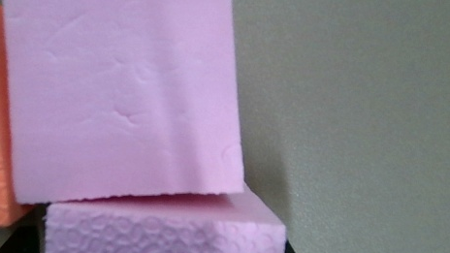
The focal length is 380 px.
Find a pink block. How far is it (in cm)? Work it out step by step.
Pixel: (121, 54)
Edges: (9, 85), (234, 71)
Size in pixels = sqrt((234 - 9)^2 + (85 - 71)^2) = 225 px
True size: about 5.9 cm
Distance from the camera = focal length * true size / size in pixels = 380 * 5.9 / 225 = 10.0 cm
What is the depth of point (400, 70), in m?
0.156
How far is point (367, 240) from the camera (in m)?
0.156
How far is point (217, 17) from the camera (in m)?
0.098
